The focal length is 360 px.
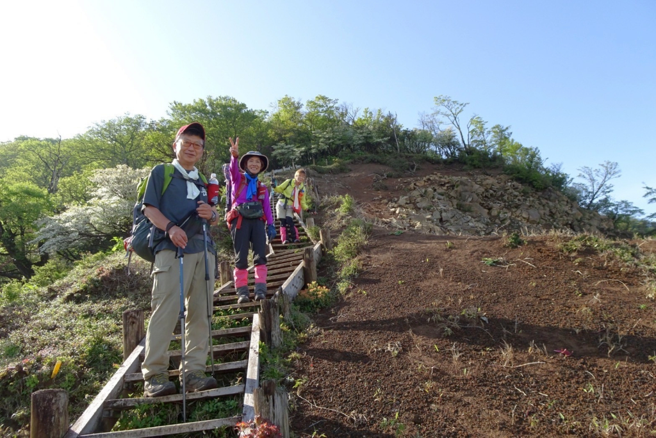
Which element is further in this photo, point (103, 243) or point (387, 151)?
point (387, 151)

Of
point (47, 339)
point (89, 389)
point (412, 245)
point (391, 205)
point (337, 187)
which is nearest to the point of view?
point (89, 389)

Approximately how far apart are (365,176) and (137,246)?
22299mm

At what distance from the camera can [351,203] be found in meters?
13.2

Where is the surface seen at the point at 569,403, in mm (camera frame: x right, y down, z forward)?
(2142, 1637, 3152)

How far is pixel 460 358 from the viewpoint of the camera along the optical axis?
395 centimetres

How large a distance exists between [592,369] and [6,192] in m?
27.5

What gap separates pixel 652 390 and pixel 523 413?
1.27 m

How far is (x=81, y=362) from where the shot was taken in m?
5.29

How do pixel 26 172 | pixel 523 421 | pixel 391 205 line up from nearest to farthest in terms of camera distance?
pixel 523 421 < pixel 391 205 < pixel 26 172

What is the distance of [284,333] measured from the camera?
15.7 feet

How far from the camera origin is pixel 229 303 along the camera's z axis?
5625mm

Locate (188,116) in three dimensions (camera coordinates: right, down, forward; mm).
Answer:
(-13727, -10130, 35062)

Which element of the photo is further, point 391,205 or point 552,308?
point 391,205

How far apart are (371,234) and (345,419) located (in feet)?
20.1

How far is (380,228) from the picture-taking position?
32.4 feet

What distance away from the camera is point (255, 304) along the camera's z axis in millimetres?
5207

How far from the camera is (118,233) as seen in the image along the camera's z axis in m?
19.4

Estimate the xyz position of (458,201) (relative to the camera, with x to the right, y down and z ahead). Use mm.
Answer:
(7464, -1009, 20375)

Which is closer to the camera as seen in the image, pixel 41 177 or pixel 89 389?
pixel 89 389

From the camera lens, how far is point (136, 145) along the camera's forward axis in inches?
1426

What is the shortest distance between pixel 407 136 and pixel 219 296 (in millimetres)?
33087

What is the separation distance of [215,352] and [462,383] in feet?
8.91
